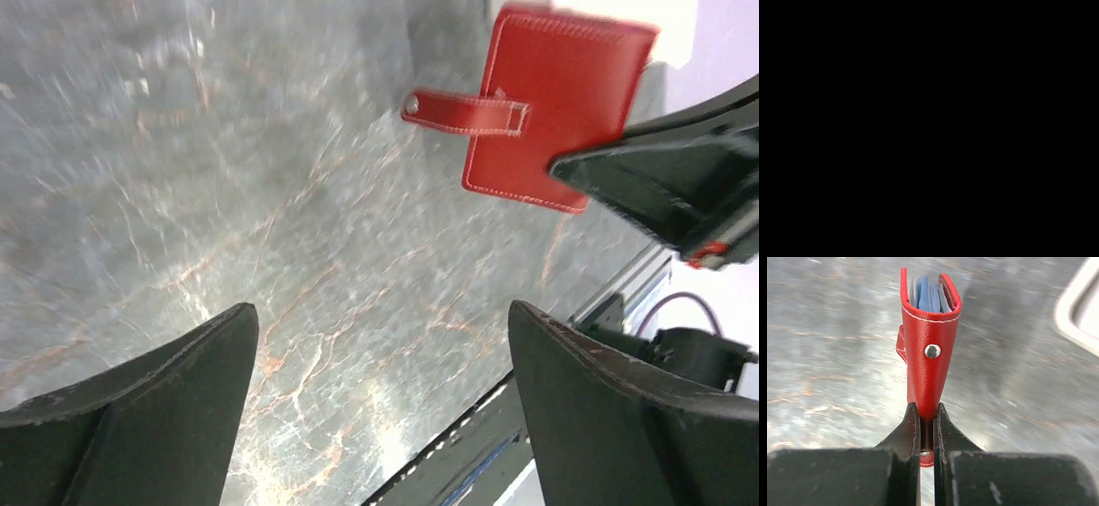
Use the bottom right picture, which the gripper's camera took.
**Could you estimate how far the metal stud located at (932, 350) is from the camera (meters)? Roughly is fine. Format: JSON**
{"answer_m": 0.09}

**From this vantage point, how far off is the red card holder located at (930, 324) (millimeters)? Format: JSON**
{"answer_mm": 86}

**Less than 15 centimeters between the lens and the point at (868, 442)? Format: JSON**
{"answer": false}

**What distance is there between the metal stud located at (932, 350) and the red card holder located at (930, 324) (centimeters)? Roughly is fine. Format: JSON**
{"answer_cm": 1}

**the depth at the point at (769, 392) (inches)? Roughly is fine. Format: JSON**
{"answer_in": 12}

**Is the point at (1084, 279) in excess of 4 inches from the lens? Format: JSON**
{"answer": true}

